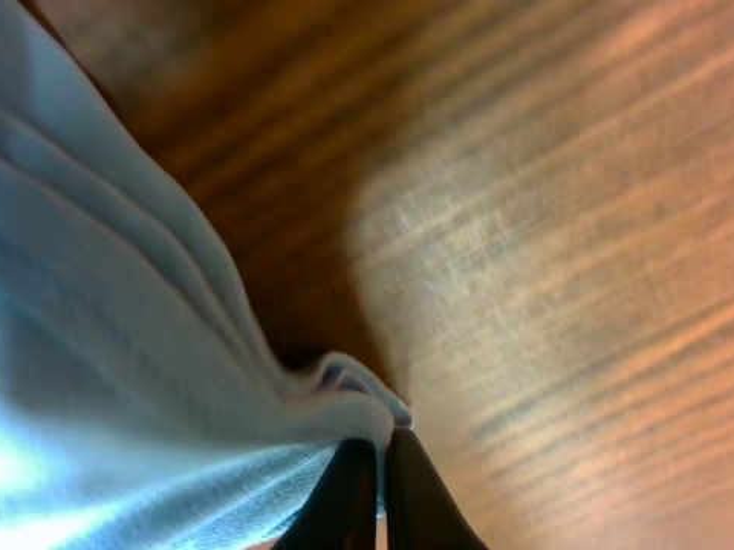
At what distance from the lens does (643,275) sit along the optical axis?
0.086 meters

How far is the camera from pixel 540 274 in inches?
3.26

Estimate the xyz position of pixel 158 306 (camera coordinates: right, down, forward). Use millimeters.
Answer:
(-31, 5, 74)

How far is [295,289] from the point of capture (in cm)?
7.8

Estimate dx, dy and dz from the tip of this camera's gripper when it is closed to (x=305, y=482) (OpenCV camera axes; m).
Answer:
(-0.015, 0.007, 0.004)

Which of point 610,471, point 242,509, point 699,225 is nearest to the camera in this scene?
point 699,225

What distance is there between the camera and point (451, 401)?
0.327 ft

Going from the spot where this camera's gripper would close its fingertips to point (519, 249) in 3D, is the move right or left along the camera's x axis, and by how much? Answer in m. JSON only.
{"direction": "right", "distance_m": 0.022}

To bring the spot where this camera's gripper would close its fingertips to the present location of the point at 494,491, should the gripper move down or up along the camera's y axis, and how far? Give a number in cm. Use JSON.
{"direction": "down", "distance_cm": 2.0}

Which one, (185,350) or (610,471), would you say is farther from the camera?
(610,471)

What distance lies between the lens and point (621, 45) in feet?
0.204

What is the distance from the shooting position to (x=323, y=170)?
67 mm

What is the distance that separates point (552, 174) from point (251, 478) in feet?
0.255

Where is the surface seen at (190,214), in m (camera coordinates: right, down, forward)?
(-0.024, -0.008, 0.068)

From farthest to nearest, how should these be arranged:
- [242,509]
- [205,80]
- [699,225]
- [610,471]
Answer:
[610,471] > [242,509] > [699,225] > [205,80]

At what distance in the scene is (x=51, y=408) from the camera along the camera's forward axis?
81 millimetres

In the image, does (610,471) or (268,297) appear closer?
(268,297)

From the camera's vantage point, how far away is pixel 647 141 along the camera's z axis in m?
0.071

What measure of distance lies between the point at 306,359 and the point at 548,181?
0.162 feet

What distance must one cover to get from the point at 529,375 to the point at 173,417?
6.7 centimetres

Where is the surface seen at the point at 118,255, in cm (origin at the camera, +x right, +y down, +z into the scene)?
(-3.4, -0.3, 6.9)

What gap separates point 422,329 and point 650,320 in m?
0.045

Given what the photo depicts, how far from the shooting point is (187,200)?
67 millimetres

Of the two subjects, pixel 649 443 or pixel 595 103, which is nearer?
pixel 595 103

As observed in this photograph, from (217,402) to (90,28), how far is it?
57 millimetres

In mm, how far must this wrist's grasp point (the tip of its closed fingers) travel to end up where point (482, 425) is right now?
25

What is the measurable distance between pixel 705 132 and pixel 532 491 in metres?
0.094
